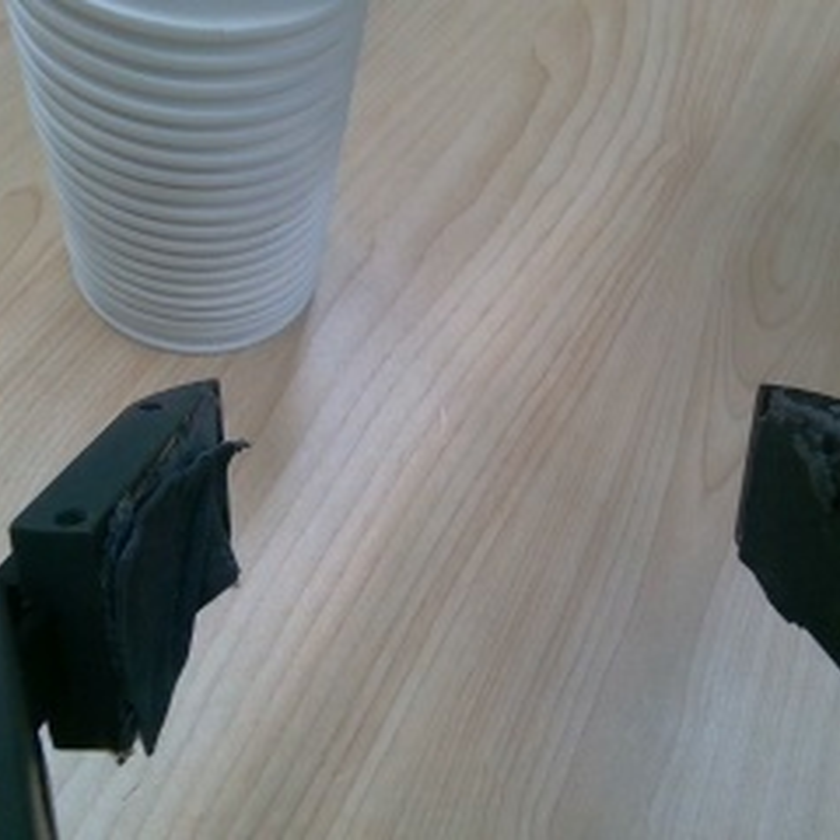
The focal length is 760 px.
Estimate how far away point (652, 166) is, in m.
0.30
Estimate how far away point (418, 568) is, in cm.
19.7
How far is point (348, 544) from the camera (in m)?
0.20
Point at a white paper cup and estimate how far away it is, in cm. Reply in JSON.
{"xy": [190, 92], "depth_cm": 14.1}
